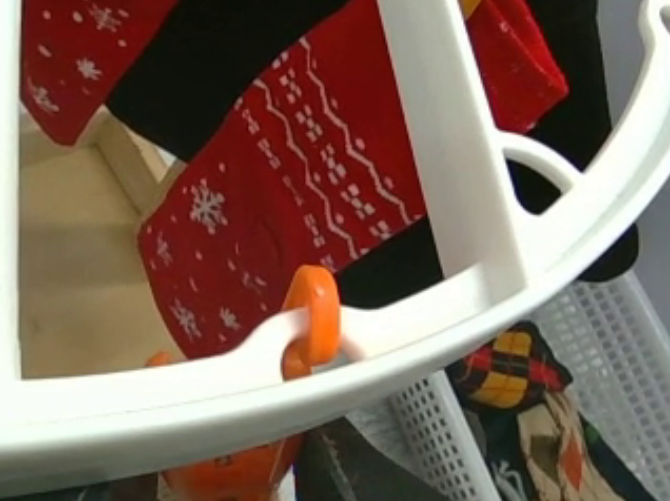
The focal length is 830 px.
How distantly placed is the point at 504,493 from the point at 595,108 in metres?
0.41

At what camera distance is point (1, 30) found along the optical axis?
0.10 meters

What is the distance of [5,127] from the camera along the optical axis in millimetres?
100

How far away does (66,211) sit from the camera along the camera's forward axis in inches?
23.92

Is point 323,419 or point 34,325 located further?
point 34,325

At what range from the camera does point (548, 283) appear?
119 millimetres

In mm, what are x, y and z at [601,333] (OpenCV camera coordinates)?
(235, 75, 767)

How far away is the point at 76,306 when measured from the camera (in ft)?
1.89

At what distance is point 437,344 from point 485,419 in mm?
577

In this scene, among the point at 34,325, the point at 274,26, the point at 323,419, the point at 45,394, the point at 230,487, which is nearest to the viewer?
the point at 45,394

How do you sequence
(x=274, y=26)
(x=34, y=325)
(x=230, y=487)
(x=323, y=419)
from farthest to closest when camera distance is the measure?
(x=34, y=325)
(x=274, y=26)
(x=230, y=487)
(x=323, y=419)

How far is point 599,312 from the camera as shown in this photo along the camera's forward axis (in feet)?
2.52

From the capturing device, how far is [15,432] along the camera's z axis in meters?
0.08

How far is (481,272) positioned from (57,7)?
305mm

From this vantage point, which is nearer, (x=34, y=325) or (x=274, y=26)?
(x=274, y=26)

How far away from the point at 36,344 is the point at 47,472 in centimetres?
49.7

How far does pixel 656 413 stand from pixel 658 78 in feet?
2.10

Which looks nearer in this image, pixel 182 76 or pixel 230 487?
pixel 230 487

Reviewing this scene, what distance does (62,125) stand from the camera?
0.41 m

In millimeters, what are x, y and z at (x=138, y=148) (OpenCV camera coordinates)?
(-149, -77, 616)

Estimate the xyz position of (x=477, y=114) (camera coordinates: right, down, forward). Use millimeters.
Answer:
(22, -21, 134)

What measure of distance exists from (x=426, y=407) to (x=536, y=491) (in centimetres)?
12.2

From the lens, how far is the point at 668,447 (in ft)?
2.40
